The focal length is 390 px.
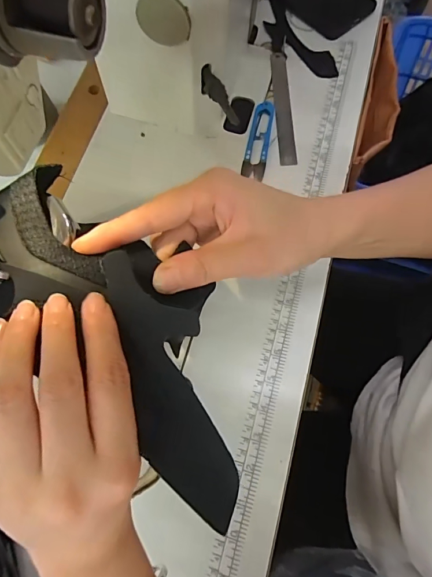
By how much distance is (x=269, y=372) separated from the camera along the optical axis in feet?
1.174

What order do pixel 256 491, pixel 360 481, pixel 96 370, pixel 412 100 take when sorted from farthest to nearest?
pixel 412 100
pixel 360 481
pixel 256 491
pixel 96 370

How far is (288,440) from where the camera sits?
0.338 m

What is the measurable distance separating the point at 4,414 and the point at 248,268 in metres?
0.137

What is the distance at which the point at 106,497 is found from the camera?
166 mm

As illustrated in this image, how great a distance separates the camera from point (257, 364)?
14.27 inches

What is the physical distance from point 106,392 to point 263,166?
335 mm

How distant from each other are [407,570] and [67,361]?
0.360 meters

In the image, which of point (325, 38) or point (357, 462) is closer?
point (357, 462)

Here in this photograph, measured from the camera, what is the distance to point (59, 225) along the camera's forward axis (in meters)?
0.229

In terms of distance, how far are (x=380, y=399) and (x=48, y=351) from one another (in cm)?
38.5

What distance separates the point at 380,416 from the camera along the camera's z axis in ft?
1.408

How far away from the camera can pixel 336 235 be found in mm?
239

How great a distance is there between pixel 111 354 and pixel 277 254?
0.348 feet

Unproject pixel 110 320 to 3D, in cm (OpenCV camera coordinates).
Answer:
(-5.3, 1.6, 19.3)

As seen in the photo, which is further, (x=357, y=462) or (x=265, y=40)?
(x=265, y=40)

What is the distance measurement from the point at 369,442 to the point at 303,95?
0.403 m

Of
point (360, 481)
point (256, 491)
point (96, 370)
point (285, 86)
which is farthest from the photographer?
point (285, 86)

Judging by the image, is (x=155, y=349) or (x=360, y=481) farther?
(x=360, y=481)

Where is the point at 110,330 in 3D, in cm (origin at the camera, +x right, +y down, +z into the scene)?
(-5.1, 2.0, 18.9)

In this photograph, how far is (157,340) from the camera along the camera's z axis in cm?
20.3

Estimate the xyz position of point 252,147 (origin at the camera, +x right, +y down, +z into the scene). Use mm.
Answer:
(42, -164, 449)

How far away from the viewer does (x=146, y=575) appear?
210mm
